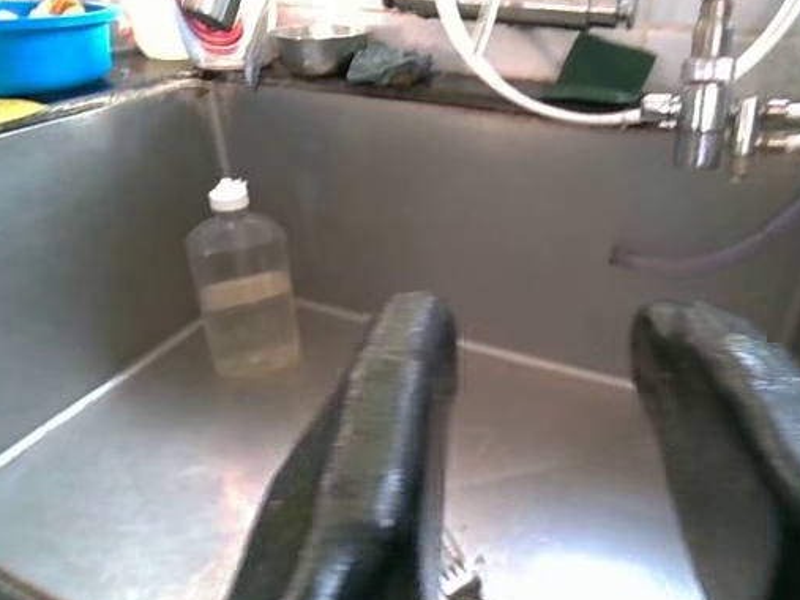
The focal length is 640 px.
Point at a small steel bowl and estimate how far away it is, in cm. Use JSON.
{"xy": [314, 49], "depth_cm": 51.5}
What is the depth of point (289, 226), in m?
0.597
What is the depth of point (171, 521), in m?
0.420
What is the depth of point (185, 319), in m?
0.586
